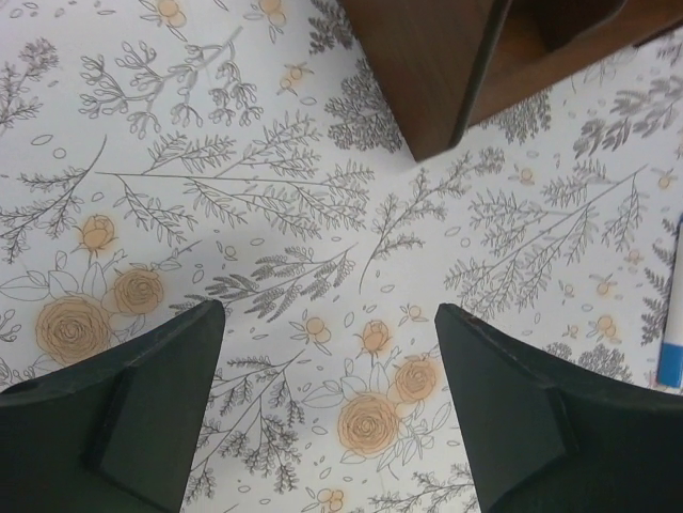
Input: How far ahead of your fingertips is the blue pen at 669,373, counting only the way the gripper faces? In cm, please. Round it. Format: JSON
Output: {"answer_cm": 4}
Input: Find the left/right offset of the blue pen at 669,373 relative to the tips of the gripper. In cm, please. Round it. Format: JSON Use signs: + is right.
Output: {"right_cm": 24}
